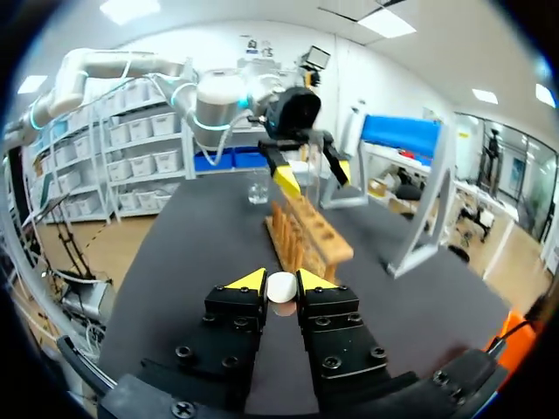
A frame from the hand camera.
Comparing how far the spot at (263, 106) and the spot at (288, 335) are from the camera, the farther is the spot at (263, 106).
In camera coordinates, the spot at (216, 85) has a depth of 30.3 cm.
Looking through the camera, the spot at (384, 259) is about 31.1 cm away.
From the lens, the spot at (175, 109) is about 43.1 cm away.
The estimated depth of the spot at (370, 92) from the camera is 244.4 cm.
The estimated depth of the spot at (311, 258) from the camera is 30.0 cm.
